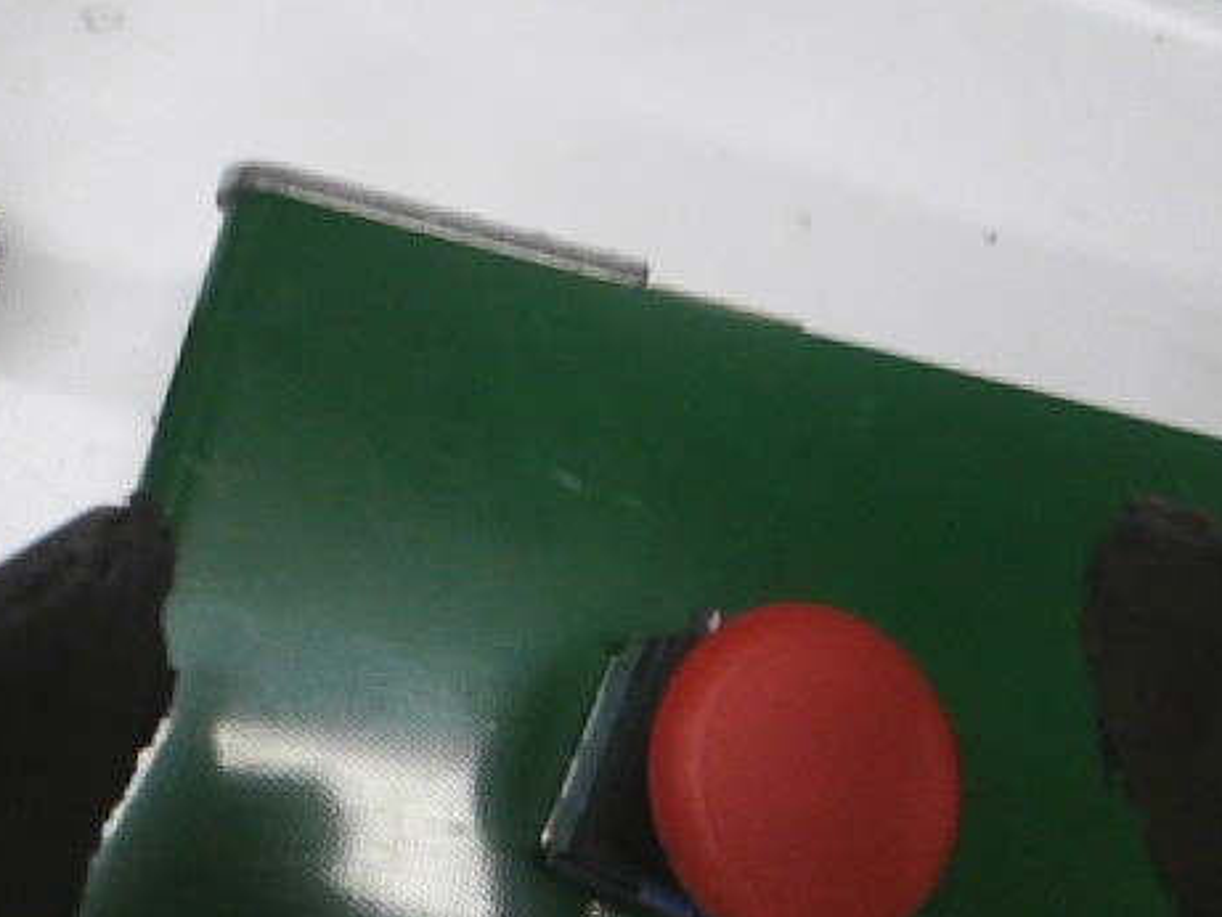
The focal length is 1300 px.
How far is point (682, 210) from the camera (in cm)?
33.3
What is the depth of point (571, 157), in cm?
33.1
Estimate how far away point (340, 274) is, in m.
0.234
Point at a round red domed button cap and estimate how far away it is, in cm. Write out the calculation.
Location: (804, 756)
Opposite edges: (650, 781), (960, 781)
Apparent span = 960 − 650 = 310 px
Real span ≈ 3.8 cm
Depth = focal length × real span / apparent span = 1300 × 3.8 / 310 = 15.9 cm
